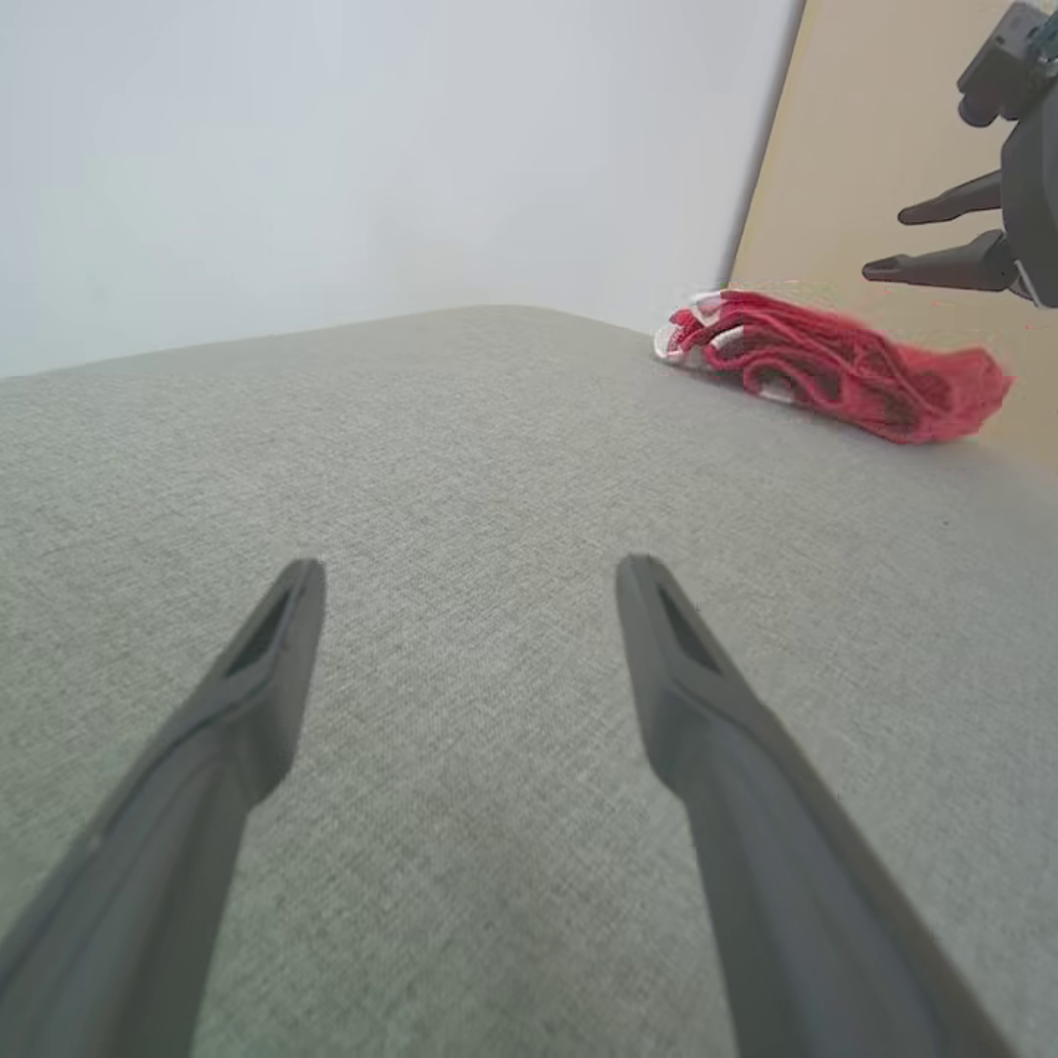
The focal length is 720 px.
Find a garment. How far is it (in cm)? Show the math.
Pixel: (845, 375)
Edges: (667, 327), (998, 411)
Size in the image = √((998 - 667)² + (411 - 327)²) = 341 px
Actual size ≈ 18.8 cm
Distance from the camera = focal length × actual size / size in the image = 720 × 18.8 / 341 = 39.7 cm
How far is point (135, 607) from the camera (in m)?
0.163
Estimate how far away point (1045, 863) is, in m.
0.159
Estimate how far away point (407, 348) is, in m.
0.383
